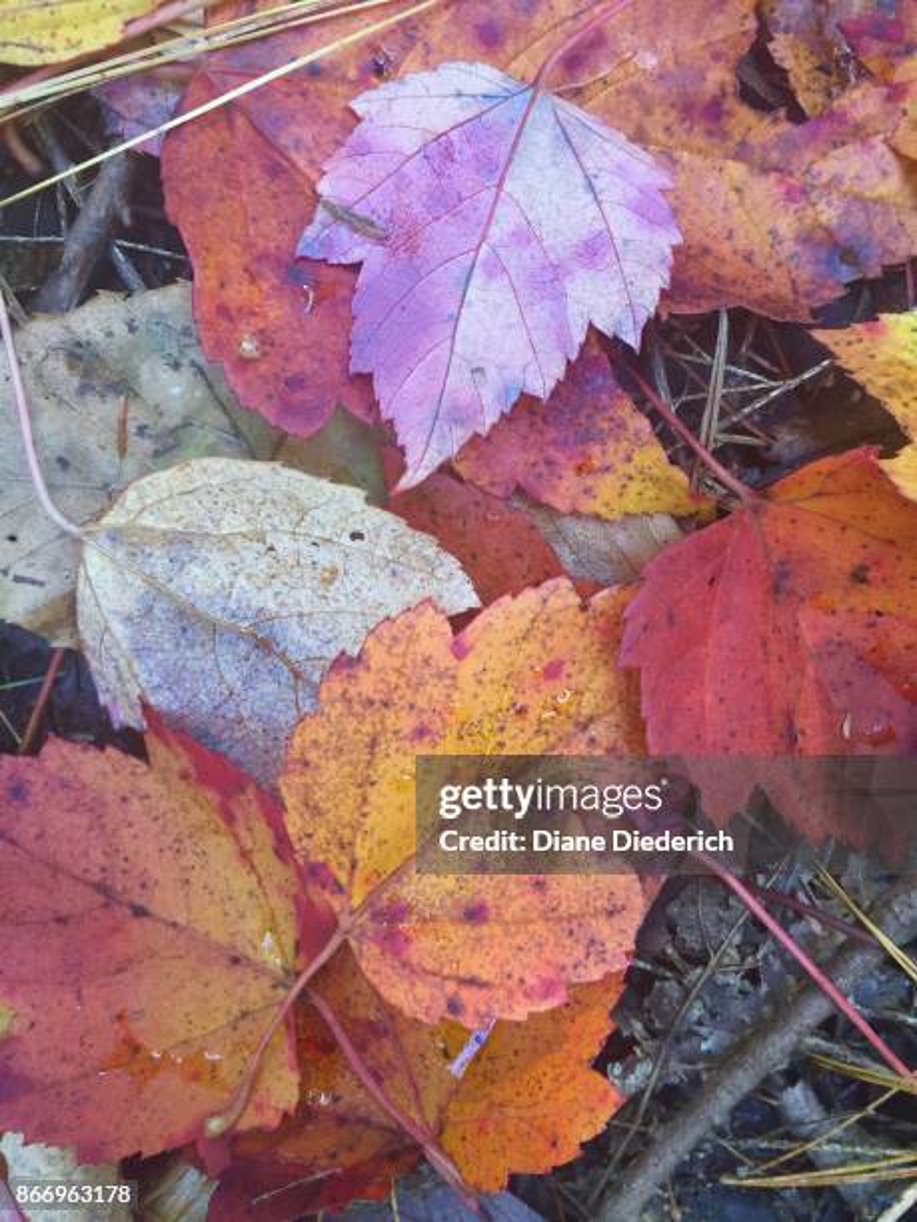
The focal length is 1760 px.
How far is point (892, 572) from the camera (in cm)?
26.0
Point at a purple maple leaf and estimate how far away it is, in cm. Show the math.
Pixel: (486, 248)
Opposite edges: (402, 484), (538, 92)
Span in the image = √((538 − 402)² + (484 − 92)²) = 415 px
Real span ≈ 6.2 cm
Distance = focal length × real span ÷ span in the image = 1760 × 6.2 ÷ 415 = 26.3 cm
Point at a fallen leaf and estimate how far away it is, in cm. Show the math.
Pixel: (464, 711)
Opposite edges: (436, 1019), (484, 611)
Span in the image = √((484 − 436)² + (1019 − 611)²) = 411 px
Real span ≈ 6.0 cm
Distance = focal length × real span ÷ span in the image = 1760 × 6.0 ÷ 411 = 25.7 cm
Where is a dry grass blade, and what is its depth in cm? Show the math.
Pixel: (828, 1133)
Opposite edges: (760, 1171), (896, 1093)
Span in the image = √((896 − 760)² + (1171 − 1093)²) = 157 px
Real span ≈ 2.5 cm
Distance = focal length × real span ÷ span in the image = 1760 × 2.5 ÷ 157 = 28.0 cm
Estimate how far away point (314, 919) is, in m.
0.26
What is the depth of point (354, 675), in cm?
25.6
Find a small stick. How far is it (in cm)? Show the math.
Pixel: (86, 238)
Opposite edges: (50, 312), (126, 158)
Span in the image = √((126 − 50)² + (312 − 158)²) = 172 px
Real span ≈ 2.8 cm
Distance = focal length × real span ÷ span in the image = 1760 × 2.8 ÷ 172 = 28.7 cm
